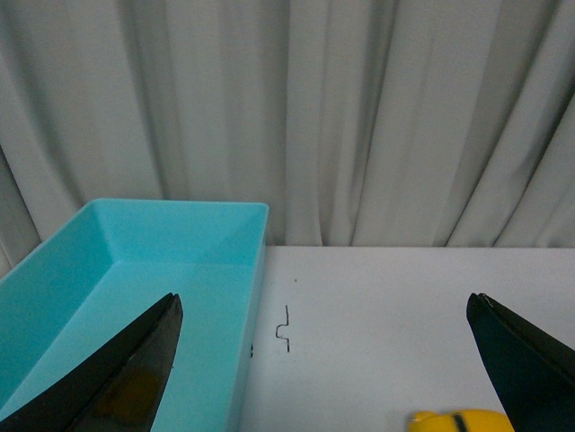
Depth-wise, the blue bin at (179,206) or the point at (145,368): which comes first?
The blue bin at (179,206) and the point at (145,368) differ in depth, and the closer of them is the point at (145,368).

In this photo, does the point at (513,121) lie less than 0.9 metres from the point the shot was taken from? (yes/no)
Yes

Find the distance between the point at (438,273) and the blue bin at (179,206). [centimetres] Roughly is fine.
The direct distance between the point at (438,273) and the blue bin at (179,206) works out to 38 centimetres.

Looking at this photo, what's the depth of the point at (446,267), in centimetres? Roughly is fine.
In this image, the depth of the point at (446,267) is roughly 54 centimetres.

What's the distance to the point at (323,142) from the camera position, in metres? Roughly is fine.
Relative to the camera, the point at (323,142) sits at a depth of 0.47 metres.

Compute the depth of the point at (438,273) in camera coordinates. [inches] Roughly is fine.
The distance between the lens and the point at (438,273) is 21 inches.

